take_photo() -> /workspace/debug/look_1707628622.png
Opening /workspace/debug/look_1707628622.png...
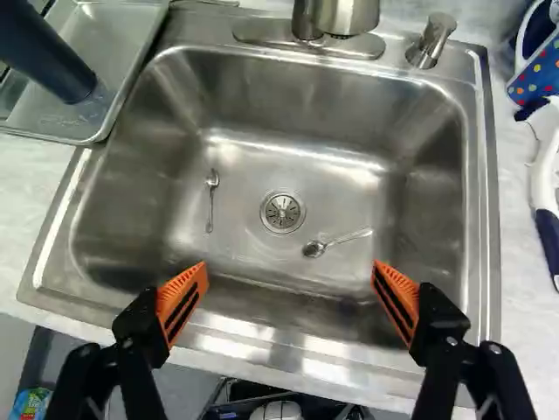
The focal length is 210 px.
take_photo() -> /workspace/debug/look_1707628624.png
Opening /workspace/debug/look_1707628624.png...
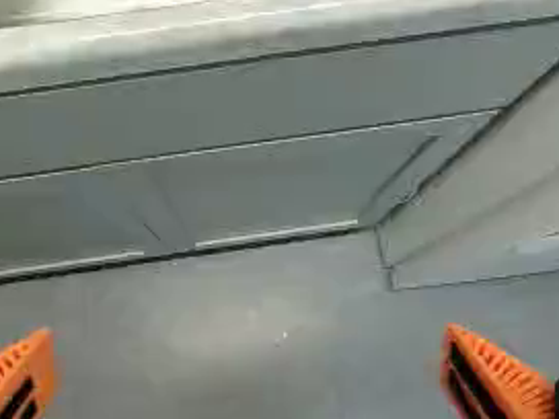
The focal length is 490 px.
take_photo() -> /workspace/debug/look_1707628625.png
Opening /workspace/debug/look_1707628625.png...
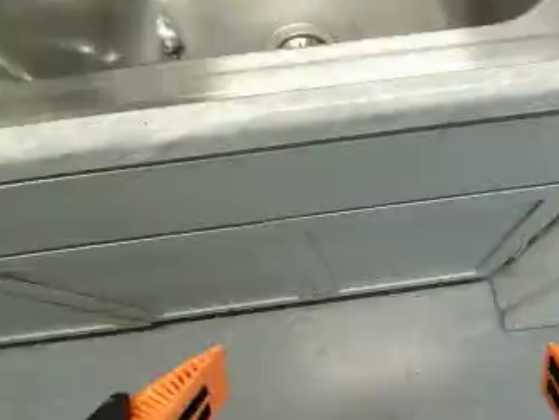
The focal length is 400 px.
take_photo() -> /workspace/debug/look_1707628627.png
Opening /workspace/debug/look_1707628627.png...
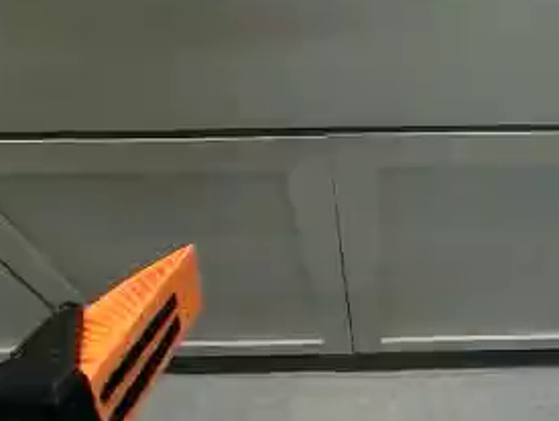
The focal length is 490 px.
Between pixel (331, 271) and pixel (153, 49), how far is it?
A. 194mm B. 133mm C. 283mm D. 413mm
D
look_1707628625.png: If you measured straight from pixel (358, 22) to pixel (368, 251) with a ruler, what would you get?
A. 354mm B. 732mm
A
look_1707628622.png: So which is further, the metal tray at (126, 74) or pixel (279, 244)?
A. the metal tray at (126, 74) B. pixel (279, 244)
B
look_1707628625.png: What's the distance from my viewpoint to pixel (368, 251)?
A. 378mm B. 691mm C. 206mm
B
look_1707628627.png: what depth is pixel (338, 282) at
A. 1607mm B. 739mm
B
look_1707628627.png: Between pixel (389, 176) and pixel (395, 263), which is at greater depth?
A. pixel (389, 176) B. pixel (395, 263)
B
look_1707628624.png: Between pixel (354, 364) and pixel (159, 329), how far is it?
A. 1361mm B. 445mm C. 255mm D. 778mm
B
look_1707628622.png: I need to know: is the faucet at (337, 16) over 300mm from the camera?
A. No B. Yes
A
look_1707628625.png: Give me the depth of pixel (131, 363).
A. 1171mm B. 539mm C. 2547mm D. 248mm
A
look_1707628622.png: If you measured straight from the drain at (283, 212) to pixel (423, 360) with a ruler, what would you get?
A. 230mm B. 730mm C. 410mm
C
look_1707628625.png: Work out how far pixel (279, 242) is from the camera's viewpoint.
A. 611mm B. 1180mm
A
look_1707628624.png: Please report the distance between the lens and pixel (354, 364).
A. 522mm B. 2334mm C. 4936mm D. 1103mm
D
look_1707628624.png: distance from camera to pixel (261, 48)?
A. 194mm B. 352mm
B
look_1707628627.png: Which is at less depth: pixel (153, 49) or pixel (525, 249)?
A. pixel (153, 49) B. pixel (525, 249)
A
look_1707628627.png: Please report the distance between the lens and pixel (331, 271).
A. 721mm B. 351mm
A
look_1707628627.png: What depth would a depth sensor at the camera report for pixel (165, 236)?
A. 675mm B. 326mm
A
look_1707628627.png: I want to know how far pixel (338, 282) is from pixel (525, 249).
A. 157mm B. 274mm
B
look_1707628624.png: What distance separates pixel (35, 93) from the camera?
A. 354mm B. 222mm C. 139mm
A
